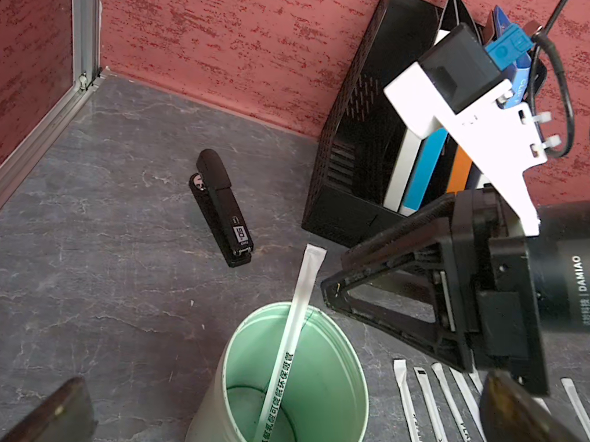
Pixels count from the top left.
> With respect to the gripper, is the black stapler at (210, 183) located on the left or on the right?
left
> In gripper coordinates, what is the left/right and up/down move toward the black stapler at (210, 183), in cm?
left: 9.7 centimeters and down: 15.4 centimeters
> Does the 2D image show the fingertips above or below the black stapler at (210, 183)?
below
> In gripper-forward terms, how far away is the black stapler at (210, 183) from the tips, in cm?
about 38.4 centimeters
